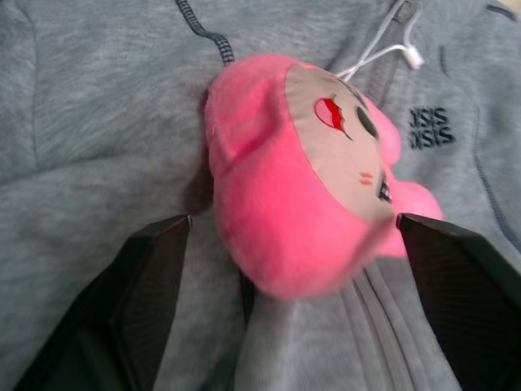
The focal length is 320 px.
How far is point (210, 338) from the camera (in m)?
0.113
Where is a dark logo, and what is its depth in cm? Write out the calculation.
Pixel: (431, 130)
Opposite edges: (431, 108), (432, 147)
Apparent span = sqrt((432 - 431)^2 + (147 - 108)^2) = 39 px
Real span ≈ 2.4 cm
Distance from the camera = focal length * real span / apparent span = 320 * 2.4 / 39 = 19.7 cm
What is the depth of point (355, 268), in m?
0.097
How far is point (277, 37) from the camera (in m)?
0.171
